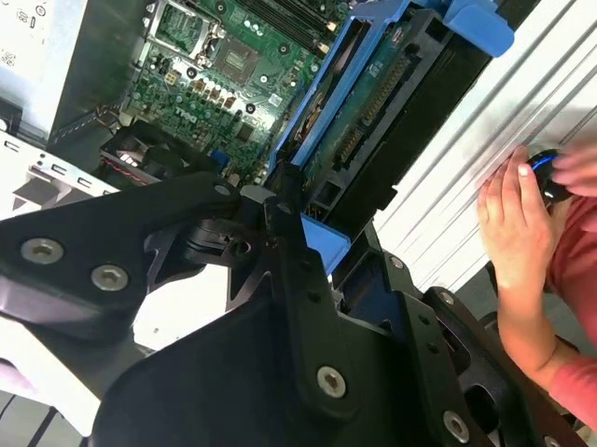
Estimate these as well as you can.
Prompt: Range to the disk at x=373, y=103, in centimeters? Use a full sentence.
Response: Measured from the camera, the disk at x=373, y=103 is 11.6 cm away.

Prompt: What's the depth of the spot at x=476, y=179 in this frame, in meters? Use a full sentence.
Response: The camera sees the spot at x=476, y=179 at a depth of 0.490 m.

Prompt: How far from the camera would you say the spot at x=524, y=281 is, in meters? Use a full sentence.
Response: The range from the camera to the spot at x=524, y=281 is 0.490 m.

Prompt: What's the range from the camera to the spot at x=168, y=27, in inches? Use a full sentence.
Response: In camera coordinates, the spot at x=168, y=27 has a depth of 15.2 in.

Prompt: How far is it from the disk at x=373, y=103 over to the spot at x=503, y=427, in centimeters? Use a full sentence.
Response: The distance from the disk at x=373, y=103 to the spot at x=503, y=427 is 9.4 cm.

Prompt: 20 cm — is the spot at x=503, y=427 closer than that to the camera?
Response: yes

